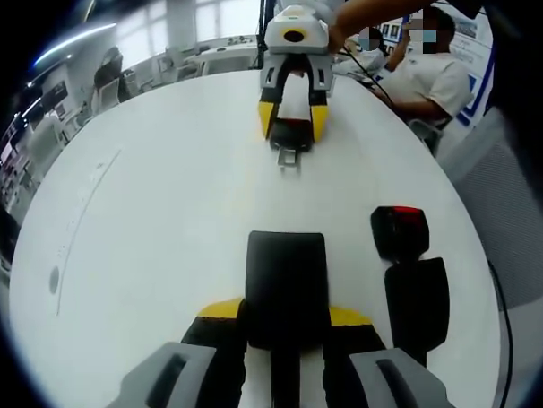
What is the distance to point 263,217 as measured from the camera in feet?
0.559

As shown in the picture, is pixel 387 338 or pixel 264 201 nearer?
pixel 387 338

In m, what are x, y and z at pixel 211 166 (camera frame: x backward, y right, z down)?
(-0.216, -0.072, -0.045)

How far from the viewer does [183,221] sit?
169mm

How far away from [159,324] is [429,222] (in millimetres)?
288

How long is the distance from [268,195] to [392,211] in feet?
0.382

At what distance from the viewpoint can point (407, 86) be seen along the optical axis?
58.7 centimetres

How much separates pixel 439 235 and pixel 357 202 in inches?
4.48

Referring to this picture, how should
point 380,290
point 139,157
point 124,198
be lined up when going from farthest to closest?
point 139,157 → point 124,198 → point 380,290

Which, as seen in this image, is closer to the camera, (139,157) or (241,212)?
(241,212)

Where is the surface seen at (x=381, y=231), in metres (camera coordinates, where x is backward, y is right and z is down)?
(-0.139, 0.092, 0.022)

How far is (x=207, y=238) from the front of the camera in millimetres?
158

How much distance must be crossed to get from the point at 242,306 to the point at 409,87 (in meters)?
1.003

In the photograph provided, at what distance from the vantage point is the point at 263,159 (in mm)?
222

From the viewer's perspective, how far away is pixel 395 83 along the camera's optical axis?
64.0cm

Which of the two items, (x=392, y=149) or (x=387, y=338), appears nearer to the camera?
(x=387, y=338)

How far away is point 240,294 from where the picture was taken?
0.128 metres

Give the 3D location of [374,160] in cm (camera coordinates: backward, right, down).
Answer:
(-22.7, 13.9, -6.1)

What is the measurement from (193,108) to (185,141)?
139mm

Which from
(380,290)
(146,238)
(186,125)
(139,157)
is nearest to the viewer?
(380,290)

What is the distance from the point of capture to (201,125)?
283 mm

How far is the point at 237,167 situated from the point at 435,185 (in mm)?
282

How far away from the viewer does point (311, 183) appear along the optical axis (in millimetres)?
197
